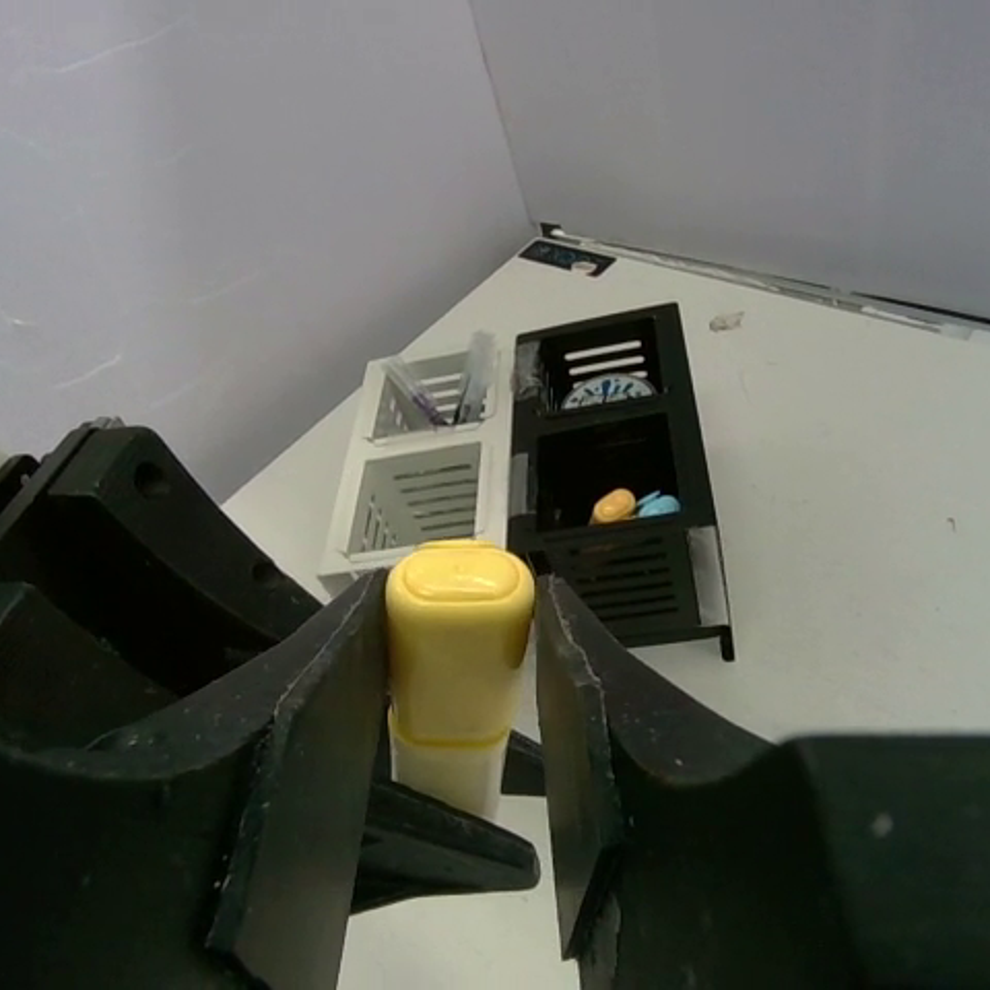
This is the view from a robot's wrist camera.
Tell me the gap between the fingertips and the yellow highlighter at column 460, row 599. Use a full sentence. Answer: Right now, the yellow highlighter is 0.023 meters from the gripper tips.
